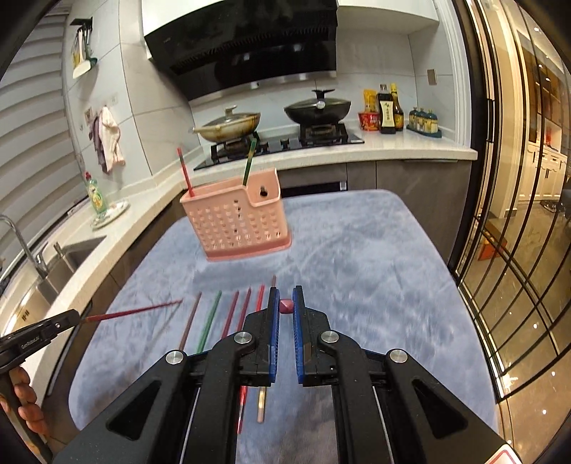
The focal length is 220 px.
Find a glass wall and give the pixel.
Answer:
[517, 214]

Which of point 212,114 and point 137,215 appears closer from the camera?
point 137,215

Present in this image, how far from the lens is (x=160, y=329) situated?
12.53 inches

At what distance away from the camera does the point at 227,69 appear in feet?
2.978

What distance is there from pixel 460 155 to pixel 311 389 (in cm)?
101.1

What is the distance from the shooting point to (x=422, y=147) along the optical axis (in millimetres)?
720

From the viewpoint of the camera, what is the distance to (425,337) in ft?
0.737

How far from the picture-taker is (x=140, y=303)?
37.8cm

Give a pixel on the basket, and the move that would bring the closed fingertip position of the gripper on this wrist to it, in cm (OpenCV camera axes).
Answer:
(237,221), offset (-9.2, -7.0, 26.8)

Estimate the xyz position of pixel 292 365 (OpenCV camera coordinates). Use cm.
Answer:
(0.7, 15.4, 24.2)

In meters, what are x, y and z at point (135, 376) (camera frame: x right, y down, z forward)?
(-0.242, 0.217, 0.239)

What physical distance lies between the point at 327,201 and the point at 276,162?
0.321 m

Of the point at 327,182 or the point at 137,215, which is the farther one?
the point at 327,182

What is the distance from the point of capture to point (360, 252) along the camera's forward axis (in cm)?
38.5

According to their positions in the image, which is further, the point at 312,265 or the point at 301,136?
the point at 301,136

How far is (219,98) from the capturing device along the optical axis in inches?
44.07

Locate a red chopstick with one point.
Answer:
(185, 171)

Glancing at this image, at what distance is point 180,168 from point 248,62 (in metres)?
0.687

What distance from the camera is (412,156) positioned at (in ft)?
2.373

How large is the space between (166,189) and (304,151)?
0.576 meters
